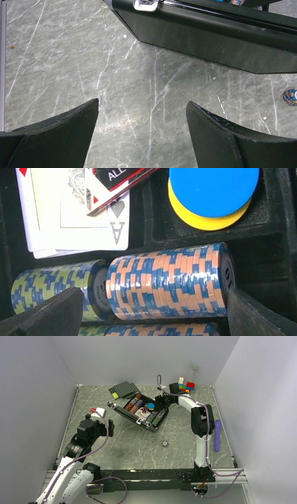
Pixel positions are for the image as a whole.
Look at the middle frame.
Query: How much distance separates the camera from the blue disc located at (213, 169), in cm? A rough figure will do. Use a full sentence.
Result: From the viewpoint of this photo, the blue disc located at (213, 169) is 16 centimetres away.
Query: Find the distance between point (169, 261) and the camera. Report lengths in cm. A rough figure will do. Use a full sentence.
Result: The depth of point (169, 261) is 16 centimetres.
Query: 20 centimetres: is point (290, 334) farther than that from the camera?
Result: no
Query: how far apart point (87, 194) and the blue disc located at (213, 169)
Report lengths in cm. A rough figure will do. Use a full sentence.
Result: A straight line from point (87, 194) to the blue disc located at (213, 169) would be 8 centimetres long.
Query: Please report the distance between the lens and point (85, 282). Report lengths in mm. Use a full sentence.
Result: The distance from the camera to point (85, 282) is 182 millimetres.
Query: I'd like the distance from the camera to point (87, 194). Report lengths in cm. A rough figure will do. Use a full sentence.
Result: Seen from the camera, point (87, 194) lies at a depth of 20 centimetres.
